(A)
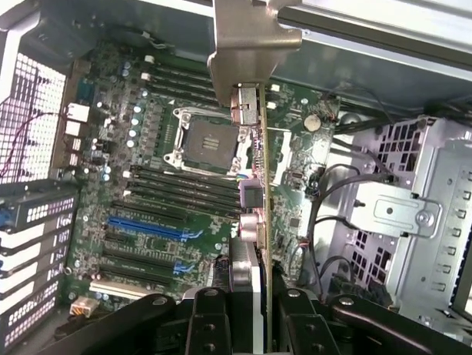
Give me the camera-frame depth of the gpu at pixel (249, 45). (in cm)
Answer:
9.4 cm
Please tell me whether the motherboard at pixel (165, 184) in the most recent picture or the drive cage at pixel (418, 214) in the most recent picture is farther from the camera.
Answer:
The motherboard
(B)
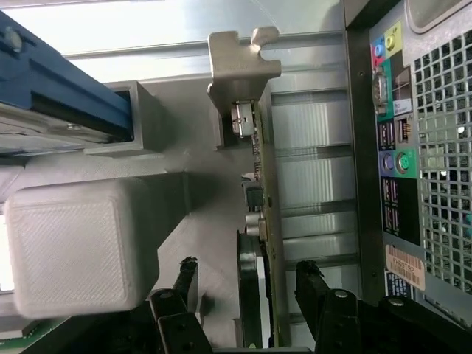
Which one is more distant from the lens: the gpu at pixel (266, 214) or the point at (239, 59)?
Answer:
The gpu at pixel (266, 214)
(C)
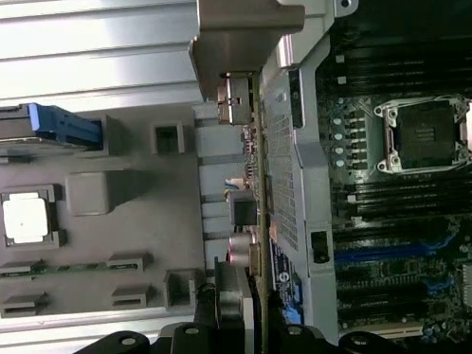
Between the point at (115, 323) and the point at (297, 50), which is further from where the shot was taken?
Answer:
The point at (115, 323)
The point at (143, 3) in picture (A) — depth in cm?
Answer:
21.9 cm
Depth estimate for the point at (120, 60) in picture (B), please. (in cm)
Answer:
20.1 cm
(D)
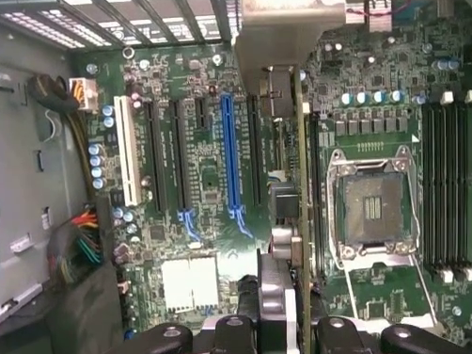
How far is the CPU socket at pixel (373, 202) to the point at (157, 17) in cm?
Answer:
21.6 cm
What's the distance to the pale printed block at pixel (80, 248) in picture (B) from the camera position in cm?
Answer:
5.9 cm
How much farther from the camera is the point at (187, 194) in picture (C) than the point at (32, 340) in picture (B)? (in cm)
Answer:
20.5 cm
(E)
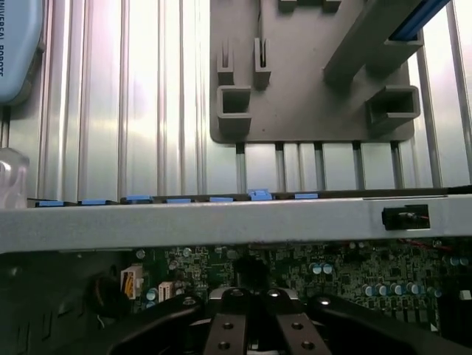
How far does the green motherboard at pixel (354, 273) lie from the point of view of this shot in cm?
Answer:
25.9 cm
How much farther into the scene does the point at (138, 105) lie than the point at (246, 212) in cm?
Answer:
18.0 cm
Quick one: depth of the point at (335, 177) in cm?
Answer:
29.0 cm
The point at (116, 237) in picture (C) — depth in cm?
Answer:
37.9 cm
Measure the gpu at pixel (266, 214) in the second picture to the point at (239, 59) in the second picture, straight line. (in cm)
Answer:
6.8 cm
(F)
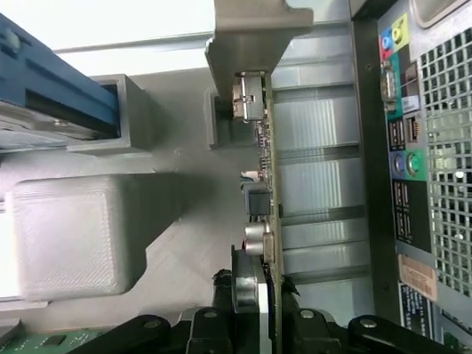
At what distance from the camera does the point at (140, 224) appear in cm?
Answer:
9.3 cm
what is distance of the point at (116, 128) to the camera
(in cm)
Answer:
17.9 cm
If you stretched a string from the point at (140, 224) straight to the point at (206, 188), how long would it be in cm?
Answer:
12.5 cm
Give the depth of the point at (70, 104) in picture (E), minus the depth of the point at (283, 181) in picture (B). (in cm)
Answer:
8.8 cm
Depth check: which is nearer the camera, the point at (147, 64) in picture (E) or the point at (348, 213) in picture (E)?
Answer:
The point at (348, 213) in picture (E)
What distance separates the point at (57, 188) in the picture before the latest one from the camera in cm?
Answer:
28.4 cm
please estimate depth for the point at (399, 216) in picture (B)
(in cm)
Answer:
17.4 cm
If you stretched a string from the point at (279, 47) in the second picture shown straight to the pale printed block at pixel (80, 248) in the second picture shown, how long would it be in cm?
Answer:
18.9 cm
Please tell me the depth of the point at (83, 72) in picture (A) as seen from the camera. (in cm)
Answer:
33.8 cm
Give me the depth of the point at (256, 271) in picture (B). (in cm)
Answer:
12.8 cm
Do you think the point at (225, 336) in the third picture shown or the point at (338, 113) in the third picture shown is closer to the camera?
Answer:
The point at (225, 336) in the third picture shown
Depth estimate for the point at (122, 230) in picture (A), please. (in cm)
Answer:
36.6 cm
